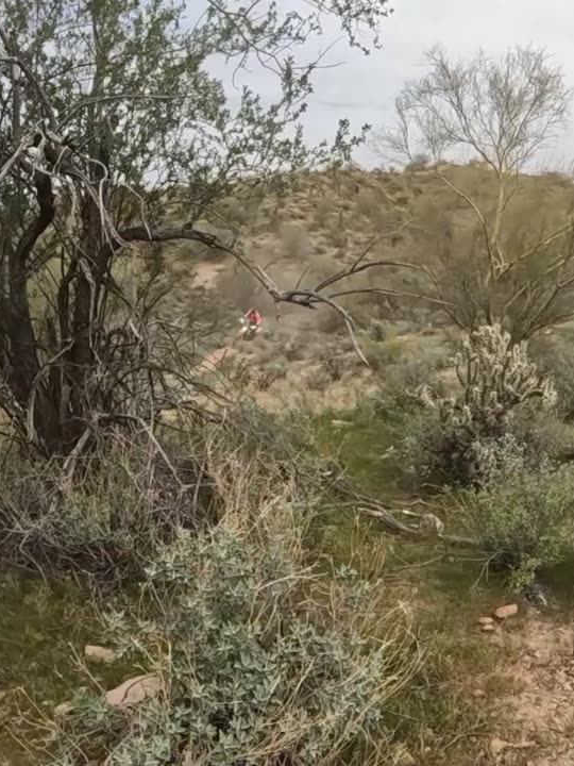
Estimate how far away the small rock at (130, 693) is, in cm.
315.0
